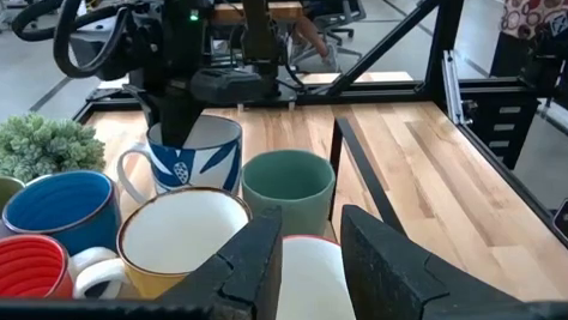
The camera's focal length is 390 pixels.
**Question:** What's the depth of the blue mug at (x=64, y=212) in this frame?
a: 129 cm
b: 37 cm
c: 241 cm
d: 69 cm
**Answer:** b

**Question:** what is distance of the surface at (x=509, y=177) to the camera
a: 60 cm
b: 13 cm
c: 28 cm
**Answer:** a

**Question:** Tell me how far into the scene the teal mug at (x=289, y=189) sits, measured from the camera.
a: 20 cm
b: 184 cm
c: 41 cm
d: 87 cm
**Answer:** c

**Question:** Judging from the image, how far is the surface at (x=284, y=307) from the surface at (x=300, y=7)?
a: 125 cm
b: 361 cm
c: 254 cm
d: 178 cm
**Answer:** d

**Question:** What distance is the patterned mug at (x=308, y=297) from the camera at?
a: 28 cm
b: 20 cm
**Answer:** a

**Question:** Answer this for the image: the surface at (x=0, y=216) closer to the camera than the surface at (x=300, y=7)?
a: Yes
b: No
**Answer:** a

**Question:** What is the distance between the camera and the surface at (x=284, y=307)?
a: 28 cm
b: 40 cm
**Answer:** a

